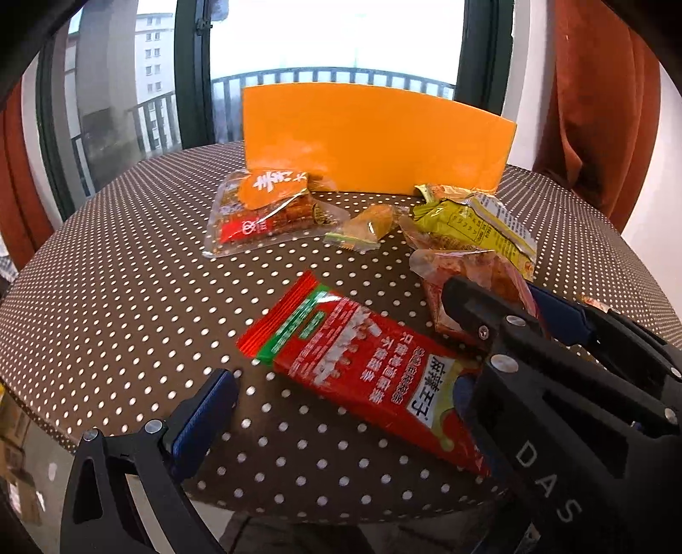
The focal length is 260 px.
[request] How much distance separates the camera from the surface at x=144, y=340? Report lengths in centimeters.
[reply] Estimated at 12.2 centimeters.
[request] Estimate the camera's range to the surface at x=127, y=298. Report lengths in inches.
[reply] Around 5.5 inches.
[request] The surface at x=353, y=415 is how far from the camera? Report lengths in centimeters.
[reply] The camera is 10.6 centimeters from the surface at x=353, y=415.
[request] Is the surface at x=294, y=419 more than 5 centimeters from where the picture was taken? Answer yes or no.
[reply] Yes.
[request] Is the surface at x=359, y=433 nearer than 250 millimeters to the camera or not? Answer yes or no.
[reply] Yes.
